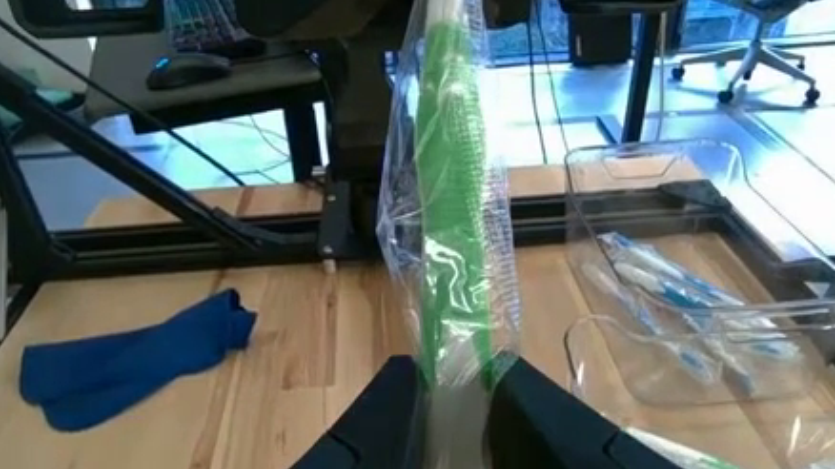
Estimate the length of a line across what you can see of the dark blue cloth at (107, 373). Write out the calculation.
Actual span ≈ 19.2 cm
Edges: (24, 397), (251, 332)
Span in the image = √((251 − 24)² + (397 − 332)²) = 236 px
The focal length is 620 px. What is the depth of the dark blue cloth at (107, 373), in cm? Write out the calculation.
Depth = focal length × actual span ÷ span in the image = 620 × 19.2 ÷ 236 = 50.4 cm
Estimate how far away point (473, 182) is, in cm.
8.9
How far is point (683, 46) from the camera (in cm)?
346.9
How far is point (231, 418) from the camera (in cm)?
48.6
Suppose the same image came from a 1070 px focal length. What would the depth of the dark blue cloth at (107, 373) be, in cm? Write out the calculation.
Depth = focal length × actual span ÷ span in the image = 1070 × 19.2 ÷ 236 = 87.1 cm
